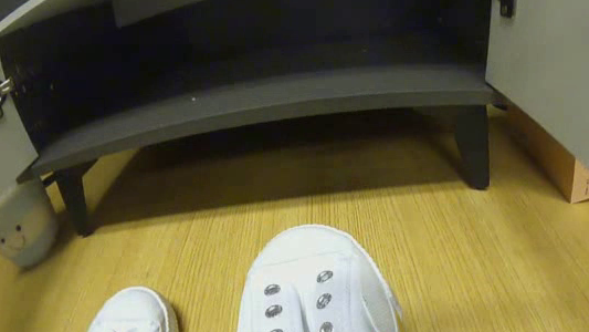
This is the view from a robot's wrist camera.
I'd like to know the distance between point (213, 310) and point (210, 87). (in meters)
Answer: 0.257 meters
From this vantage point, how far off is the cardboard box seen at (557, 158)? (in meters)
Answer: 0.311 meters
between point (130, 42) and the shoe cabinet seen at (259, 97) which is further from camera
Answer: point (130, 42)
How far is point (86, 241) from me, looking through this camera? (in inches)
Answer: 15.6 inches
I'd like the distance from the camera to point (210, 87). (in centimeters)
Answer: 37.9 centimeters
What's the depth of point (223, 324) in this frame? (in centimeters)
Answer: 25.3 centimeters
